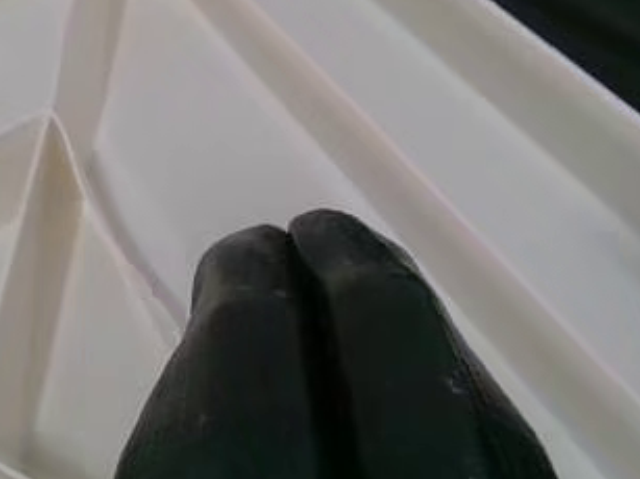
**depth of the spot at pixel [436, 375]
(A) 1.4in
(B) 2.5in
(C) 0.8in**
(B)

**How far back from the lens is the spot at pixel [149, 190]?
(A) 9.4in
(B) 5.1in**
(A)

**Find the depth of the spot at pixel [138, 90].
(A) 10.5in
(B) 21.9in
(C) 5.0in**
(A)

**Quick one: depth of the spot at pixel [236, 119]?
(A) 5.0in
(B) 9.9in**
(B)

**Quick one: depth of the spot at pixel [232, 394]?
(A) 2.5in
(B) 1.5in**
(A)

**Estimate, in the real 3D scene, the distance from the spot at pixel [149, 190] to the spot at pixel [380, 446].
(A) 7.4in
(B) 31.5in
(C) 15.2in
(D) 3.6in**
(A)

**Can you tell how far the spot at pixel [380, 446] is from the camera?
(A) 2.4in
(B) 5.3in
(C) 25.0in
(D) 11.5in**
(A)

